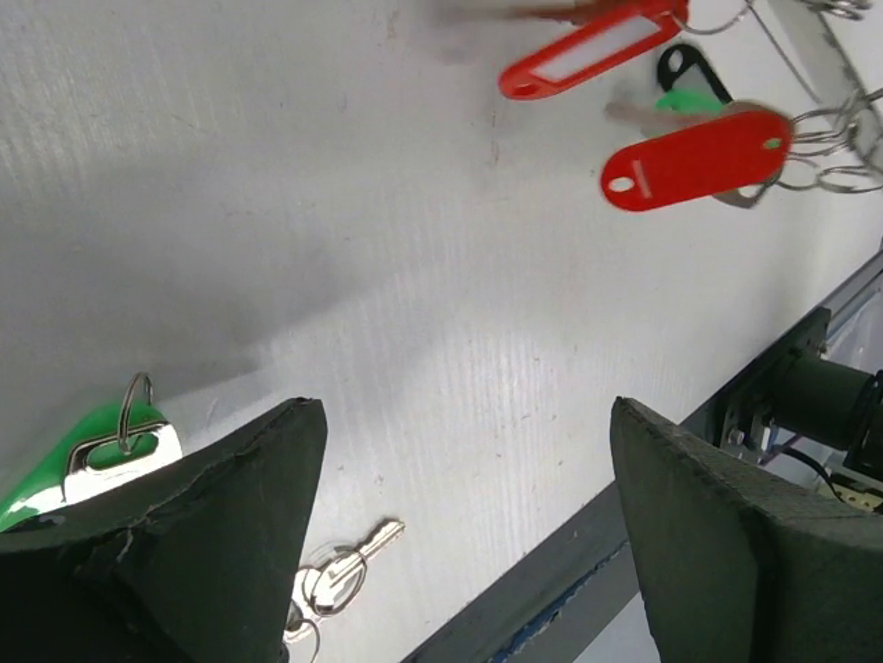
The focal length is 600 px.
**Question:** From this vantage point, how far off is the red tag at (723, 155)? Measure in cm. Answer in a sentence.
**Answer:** Relative to the camera, the red tag at (723, 155) sits at a depth of 15.6 centimeters.

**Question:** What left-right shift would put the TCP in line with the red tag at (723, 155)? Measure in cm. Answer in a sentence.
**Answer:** The horizontal offset in the image from the tool tip to the red tag at (723, 155) is 6.8 centimeters right.

